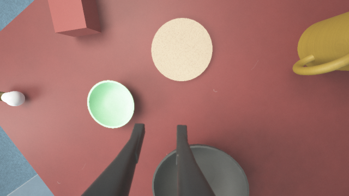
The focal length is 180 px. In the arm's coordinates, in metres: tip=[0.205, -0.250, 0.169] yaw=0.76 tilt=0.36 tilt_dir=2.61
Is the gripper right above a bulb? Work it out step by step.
Bulb: pixel (12, 98)
Spot straight below the gripper: (179, 92)
Gap right in the picture ≈ -0.290 m
Gap up in the picture ≈ -0.019 m
Picture right, in the arm's axes = (cos(yaw), sin(yaw)) = (cos(0.76), sin(0.76)) = (0.725, 0.689)
Picture up, in the arm's axes = (-sin(yaw), cos(yaw)) = (-0.689, 0.725)
Move = gap right × picture right + gap up × picture up = -0.290 × (0.725, 0.689) + (-0.019) × (-0.689, 0.725) = (-0.197, -0.214) m
Target = tip + move = (0.205, -0.250) + (-0.197, -0.214) = (0.008, -0.464) m
Length of the move = √((-0.197)² + (-0.214)²) = 0.291 m
Lined up (within 0.02 m)? 0.291 ≥ 0.02, so no
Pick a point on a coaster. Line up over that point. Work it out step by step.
Coaster: pixel (181, 49)
Spot straight below the gripper: (179, 92)
Gap right in the picture ≈ 0.001 m
Gap up in the picture ≈ 0.069 m
Picture right, in the arm's axes = (cos(yaw), sin(yaw)) = (cos(0.76), sin(0.76)) = (0.725, 0.689)
Picture up, in the arm's axes = (-sin(yaw), cos(yaw)) = (-0.689, 0.725)
Move = gap right × picture right + gap up × picture up = 0.001 × (0.725, 0.689) + 0.069 × (-0.689, 0.725) = (-0.047, 0.051) m
Target = tip + move = (0.205, -0.250) + (-0.047, 0.051) = (0.158, -0.199) m
Length of the move = √((-0.047)² + 0.051²) = 0.069 m
Lined up to begin with (within 0.02 m)? 0.069 ≥ 0.02, so no
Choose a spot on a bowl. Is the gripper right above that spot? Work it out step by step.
Bowl: pixel (111, 104)
Spot straight below the gripper: (179, 92)
Gap right in the picture ≈ -0.121 m
Gap up in the picture ≈ -0.026 m
Picture right, in the arm's axes = (cos(yaw), sin(yaw)) = (cos(0.76), sin(0.76)) = (0.725, 0.689)
Picture up, in the arm's axes = (-sin(yaw), cos(yaw)) = (-0.689, 0.725)
Move = gap right × picture right + gap up × picture up = -0.121 × (0.725, 0.689) + (-0.026) × (-0.689, 0.725) = (-0.070, -0.102) m
Target = tip + move = (0.205, -0.250) + (-0.070, -0.102) = (0.135, -0.352) m
Length of the move = √((-0.070)² + (-0.102)²) = 0.124 m
Lined up (within 0.02 m)? 0.124 ≥ 0.02, so no
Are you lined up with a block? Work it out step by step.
Block: pixel (74, 17)
Spot straight below the gripper: (179, 92)
Gap right in the picture ≈ -0.151 m
Gap up in the picture ≈ 0.109 m
Picture right, in the arm's axes = (cos(yaw), sin(yaw)) = (cos(0.76), sin(0.76)) = (0.725, 0.689)
Picture up, in the arm's axes = (-sin(yaw), cos(yaw)) = (-0.689, 0.725)
Move = gap right × picture right + gap up × picture up = -0.151 × (0.725, 0.689) + 0.109 × (-0.689, 0.725) = (-0.185, -0.025) m
Target = tip + move = (0.205, -0.250) + (-0.185, -0.025) = (0.020, -0.275) m
Length of the move = √((-0.185)² + (-0.025)²) = 0.187 m
Lined up (within 0.02 m)? 0.187 ≥ 0.02, so no
